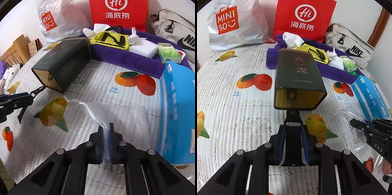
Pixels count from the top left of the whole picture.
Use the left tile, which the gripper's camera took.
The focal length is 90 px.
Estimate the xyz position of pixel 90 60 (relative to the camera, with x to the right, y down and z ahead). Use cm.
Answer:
(-1.8, -9.5, 22.1)

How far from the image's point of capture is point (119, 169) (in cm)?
9.0

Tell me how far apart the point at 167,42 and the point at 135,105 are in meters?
0.293

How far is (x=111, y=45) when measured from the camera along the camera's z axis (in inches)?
8.07

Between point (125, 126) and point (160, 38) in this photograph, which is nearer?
point (125, 126)

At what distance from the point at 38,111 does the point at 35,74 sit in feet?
0.252

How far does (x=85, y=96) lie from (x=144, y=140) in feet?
0.395

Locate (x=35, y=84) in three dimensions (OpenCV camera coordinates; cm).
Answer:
(-17.2, -3.6, 21.0)

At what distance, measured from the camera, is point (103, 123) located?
121mm

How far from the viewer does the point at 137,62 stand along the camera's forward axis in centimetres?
16.4

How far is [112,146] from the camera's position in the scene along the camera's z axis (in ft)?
0.236

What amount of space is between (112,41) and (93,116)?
0.198m

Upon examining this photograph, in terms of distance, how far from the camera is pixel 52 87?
175mm

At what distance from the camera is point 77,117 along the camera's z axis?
14.2cm

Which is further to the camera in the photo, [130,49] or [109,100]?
[130,49]

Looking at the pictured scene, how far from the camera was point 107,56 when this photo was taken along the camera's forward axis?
0.639 ft

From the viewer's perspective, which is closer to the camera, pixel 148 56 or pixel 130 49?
pixel 148 56
